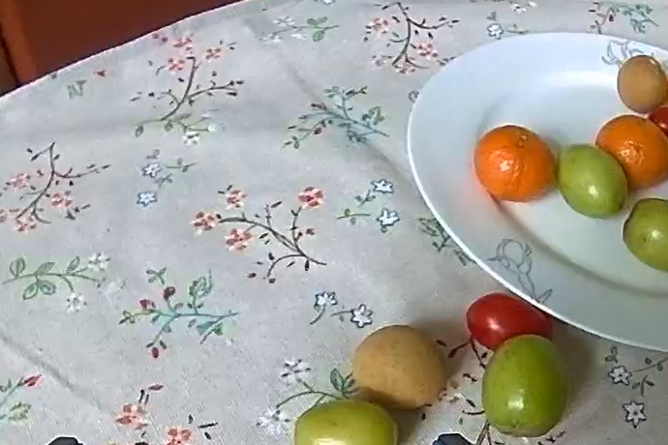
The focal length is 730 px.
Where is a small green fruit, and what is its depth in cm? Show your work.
Position in the image: (345, 437)
Edge pixels: (292, 438), (398, 438)
Span in the image = 398 − 292 = 106 px
Physical span ≈ 3.2 cm
Distance from the camera = focal length × physical span / span in the image = 730 × 3.2 / 106 = 22.0 cm
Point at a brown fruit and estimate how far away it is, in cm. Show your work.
Position in the image: (399, 368)
Edge pixels: (357, 346), (444, 388)
Span in the image = √((444 − 357)² + (388 − 346)²) = 97 px
Physical span ≈ 3.1 cm
Distance from the camera = focal length × physical span / span in the image = 730 × 3.1 / 97 = 23.3 cm
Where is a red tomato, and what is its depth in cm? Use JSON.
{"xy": [505, 318], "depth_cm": 23.3}
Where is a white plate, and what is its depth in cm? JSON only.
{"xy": [510, 92], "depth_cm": 32.6}
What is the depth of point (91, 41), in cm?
36.1
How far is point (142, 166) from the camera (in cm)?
32.5
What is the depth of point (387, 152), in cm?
31.5
